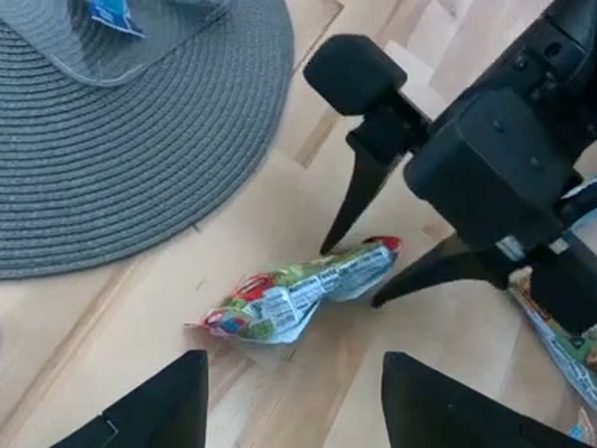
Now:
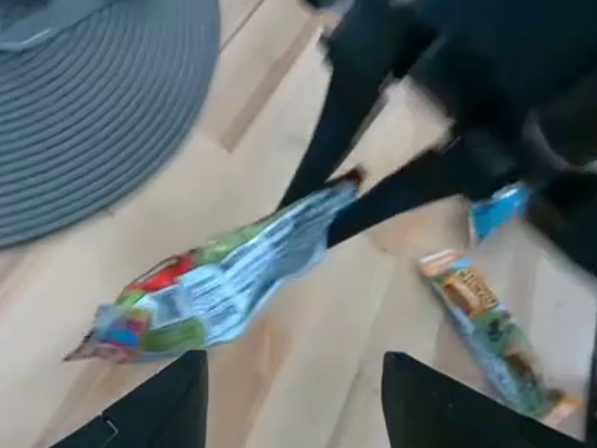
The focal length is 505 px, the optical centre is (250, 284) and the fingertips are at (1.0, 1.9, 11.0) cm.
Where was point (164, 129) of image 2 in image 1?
[243, 150]
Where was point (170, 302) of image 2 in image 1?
[258, 308]
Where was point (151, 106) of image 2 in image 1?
[232, 129]
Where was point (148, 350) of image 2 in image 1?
[245, 338]
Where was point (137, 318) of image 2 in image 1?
[242, 317]
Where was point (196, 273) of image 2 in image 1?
[273, 290]
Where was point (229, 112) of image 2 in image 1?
[303, 131]
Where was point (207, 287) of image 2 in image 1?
[278, 300]
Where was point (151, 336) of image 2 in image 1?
[247, 330]
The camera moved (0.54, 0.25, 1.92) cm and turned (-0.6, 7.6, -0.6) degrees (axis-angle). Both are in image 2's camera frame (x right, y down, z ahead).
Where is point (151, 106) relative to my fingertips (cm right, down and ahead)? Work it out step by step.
Same point in image 1: (232, 129)
Lens distortion: small
With the camera's turn undone = (232, 129) rotated by (0.6, -7.6, 0.6) degrees = (166, 121)
Parallax in x = 166 - 151 = 15 px
Pixels from centre = 166 - 250 = -84 px
Depth = (focal length · move right - pixels from centre · move ahead) / parallax = (505 · 0.54 - (-84) · 1.92) / 15 = (272.7 - (-161.28)) / 15 = 433.98 / 15 = 28.9 cm
Right of the camera = (x - centre x) · depth / focal length = (151 - 250) · 28.9 / 505 = -5.7 cm
Down from the camera = (y - centre y) · depth / focal length = (106 - 284) · 28.9 / 505 = -10.2 cm
From the fingertips = (right, down, depth) - fingertips = (-5.7, -10.2, 28.9) - (1.0, 1.9, 11.0) = (-6.7, -12.1, 17.9) cm
Is that point where the fingertips would close? no
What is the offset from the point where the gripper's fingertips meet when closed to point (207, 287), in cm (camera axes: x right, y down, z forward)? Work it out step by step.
Same point in image 1: (278, 300)
Lens distortion: small
With the camera's turn undone = (278, 300) rotated by (0.6, -7.6, 0.6) degrees = (211, 295)
Parallax in y = 295 - 287 = 8 px, too small to triangulate
Depth by eye ≈ 17.2 cm
Right of the camera = (x - centre x) · depth / focal length = (207 - 250) · 17.2 / 505 = -1.5 cm
Down from the camera = (y - centre y) · depth / focal length = (287 - 284) · 17.2 / 505 = 0.1 cm
From the fingertips = (right, down, depth) - fingertips = (-1.5, 0.1, 17.2) - (1.0, 1.9, 11.0) = (-2.5, -1.8, 6.2) cm
Is that point where the fingertips would close? no
